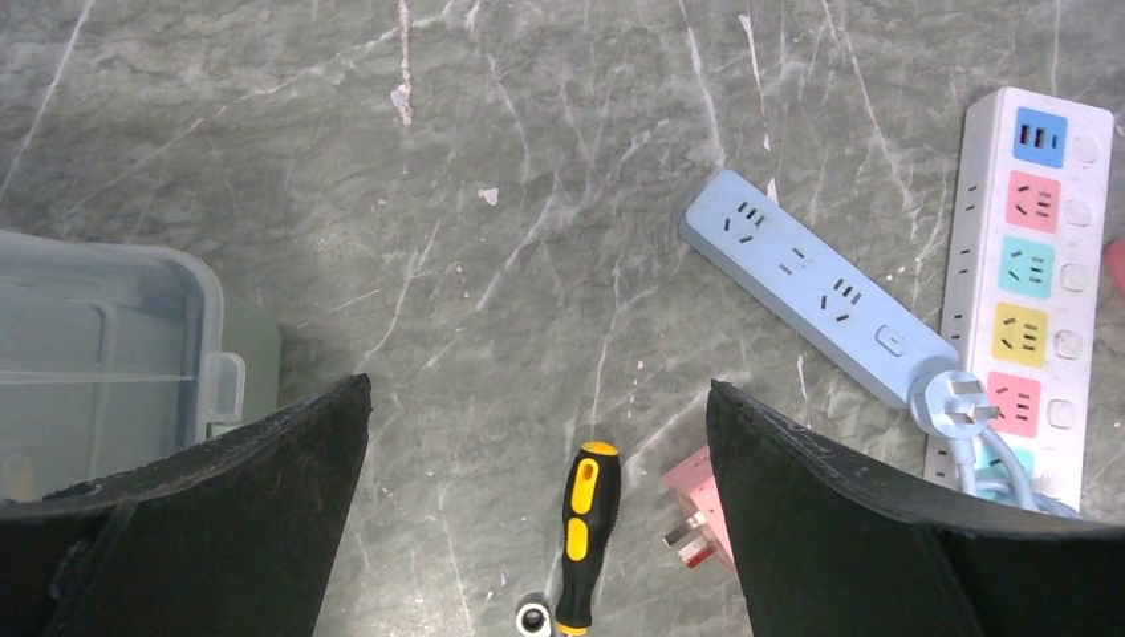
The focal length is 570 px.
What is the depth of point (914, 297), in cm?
36.6
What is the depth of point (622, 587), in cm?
32.9
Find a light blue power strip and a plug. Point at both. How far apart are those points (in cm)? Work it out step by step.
Light blue power strip: at (751, 239), depth ≈ 32.8 cm
Plug: at (701, 538), depth ≈ 30.9 cm
Offset across the image ≈ 16.8 cm
Depth offset = 32.8 − 30.9 = 1.9 cm
Straight-line distance = √(offset across the image² + depth offset²) = √(16.8² + 1.9²) = 16.9 cm
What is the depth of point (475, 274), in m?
0.34
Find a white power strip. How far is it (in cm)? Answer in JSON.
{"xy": [1032, 175], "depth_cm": 34.9}
